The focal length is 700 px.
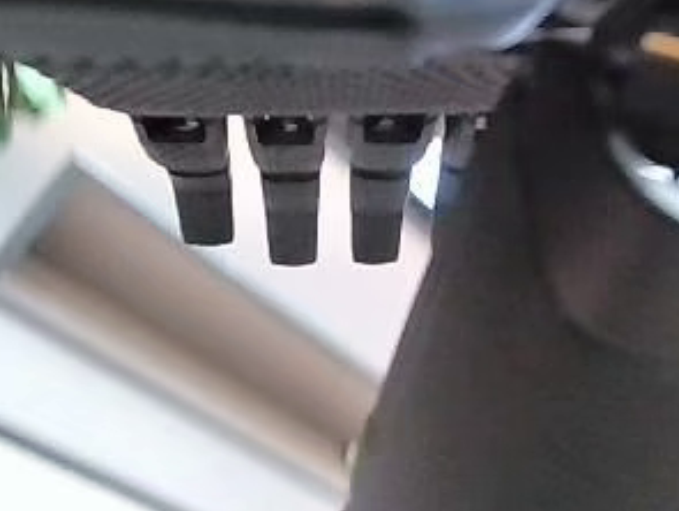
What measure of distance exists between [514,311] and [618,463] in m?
0.02

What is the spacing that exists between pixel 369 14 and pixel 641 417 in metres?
0.04

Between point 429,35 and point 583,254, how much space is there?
2.1 cm

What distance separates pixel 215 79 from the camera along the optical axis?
8.5 cm

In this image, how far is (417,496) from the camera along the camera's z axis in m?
0.07

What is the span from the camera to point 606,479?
5.9 centimetres

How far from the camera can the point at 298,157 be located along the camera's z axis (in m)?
0.15

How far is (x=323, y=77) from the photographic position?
8.3 cm

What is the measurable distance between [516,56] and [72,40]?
3.9 cm

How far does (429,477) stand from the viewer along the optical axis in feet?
0.23

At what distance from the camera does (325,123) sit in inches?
5.44

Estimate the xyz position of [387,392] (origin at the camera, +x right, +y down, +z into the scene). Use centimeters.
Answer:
(0.5, 1.6, 7.9)

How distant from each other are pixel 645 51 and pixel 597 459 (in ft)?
0.11

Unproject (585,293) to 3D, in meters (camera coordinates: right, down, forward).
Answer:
(0.019, 0.003, 0.053)

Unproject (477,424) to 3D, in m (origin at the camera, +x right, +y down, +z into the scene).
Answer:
(0.013, 0.016, 0.063)

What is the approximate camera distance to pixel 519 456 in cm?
6.1

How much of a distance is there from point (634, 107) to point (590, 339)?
0.060 ft

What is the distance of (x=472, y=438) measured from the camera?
0.210 ft
